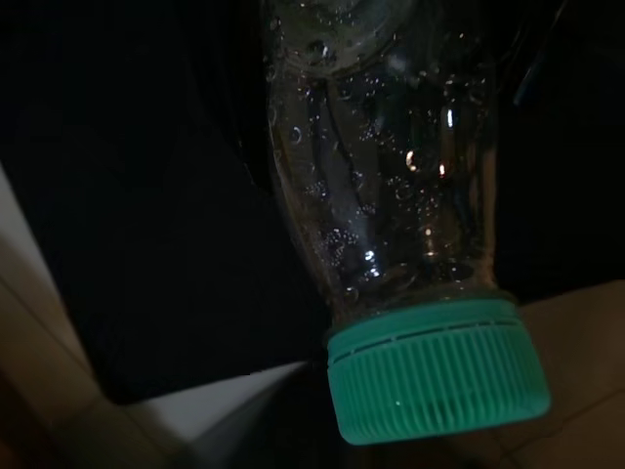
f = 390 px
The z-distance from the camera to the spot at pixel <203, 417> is 89 cm.
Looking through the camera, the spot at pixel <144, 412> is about 91 cm away.
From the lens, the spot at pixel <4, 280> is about 90 cm away.
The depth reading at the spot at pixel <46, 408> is 94 cm.
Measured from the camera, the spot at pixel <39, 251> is 87 cm away.
